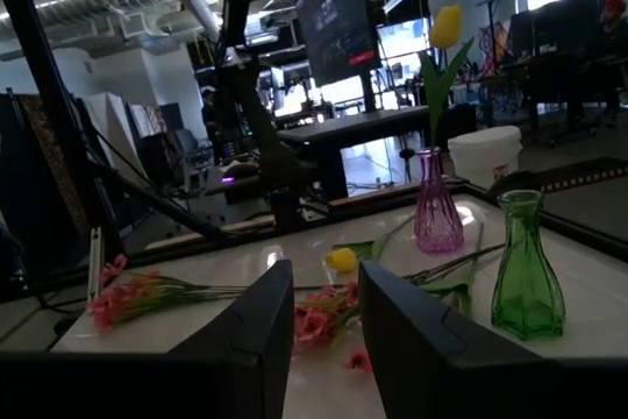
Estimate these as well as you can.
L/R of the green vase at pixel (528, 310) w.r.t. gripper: Right
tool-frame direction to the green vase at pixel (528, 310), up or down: Down
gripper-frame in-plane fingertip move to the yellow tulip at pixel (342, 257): Right by 63 millimeters, down by 197 millimeters
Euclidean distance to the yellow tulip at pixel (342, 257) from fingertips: 443 millimeters
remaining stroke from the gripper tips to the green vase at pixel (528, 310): 194 millimeters
